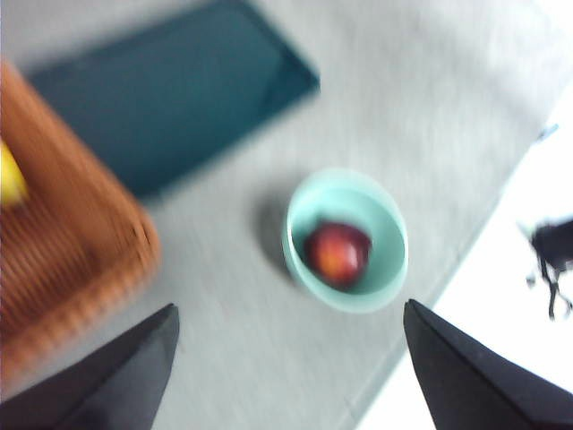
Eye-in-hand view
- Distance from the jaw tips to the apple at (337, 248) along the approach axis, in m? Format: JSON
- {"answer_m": 0.210}
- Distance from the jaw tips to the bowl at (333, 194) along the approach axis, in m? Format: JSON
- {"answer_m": 0.277}
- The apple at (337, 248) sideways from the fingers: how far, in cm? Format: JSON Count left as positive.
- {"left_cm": -3.6}
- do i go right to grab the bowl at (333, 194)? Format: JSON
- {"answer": true}
